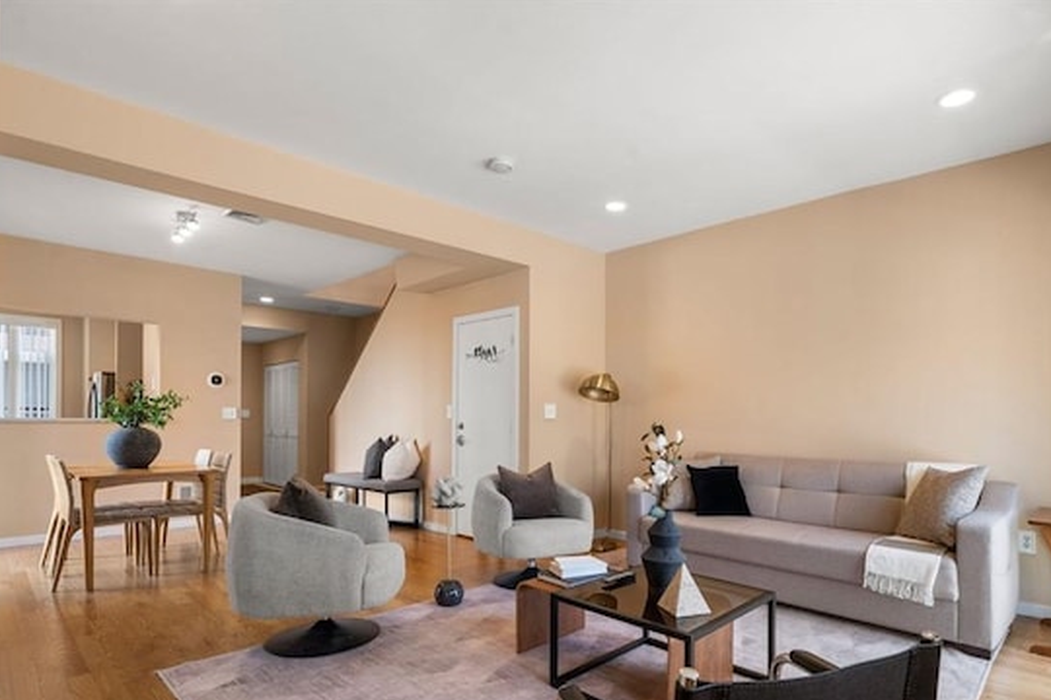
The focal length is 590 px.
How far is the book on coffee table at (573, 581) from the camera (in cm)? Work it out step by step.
Edges: (536, 577), (603, 581)
Real size ≈ 30.0 cm
Size in pixels = √((603 − 536)² + (581 − 577)²) = 67 px
Distance from the camera = focal length × real size ÷ size in pixels = 590 × 30.0 ÷ 67 = 264.2 cm
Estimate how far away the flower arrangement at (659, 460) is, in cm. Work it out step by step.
Edges: (664, 425), (654, 507)
Real size ≈ 35.8 cm
Size in pixels = √((664 − 654)² + (507 − 425)²) = 83 px
Distance from the camera = focal length × real size ÷ size in pixels = 590 × 35.8 ÷ 83 = 254.5 cm
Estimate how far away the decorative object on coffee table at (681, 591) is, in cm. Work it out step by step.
Edges: (680, 565), (707, 615)
Real size ≈ 21.5 cm
Size in pixels = √((707 − 680)² + (615 − 565)²) = 57 px
Distance from the camera = focal length × real size ÷ size in pixels = 590 × 21.5 ÷ 57 = 222.5 cm
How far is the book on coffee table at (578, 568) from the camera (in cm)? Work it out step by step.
Edges: (549, 568), (608, 565)
Real size ≈ 27.2 cm
Size in pixels = √((608 − 549)² + (568 − 565)²) = 59 px
Distance from the camera = focal length × real size ÷ size in pixels = 590 × 27.2 ÷ 59 = 272.0 cm
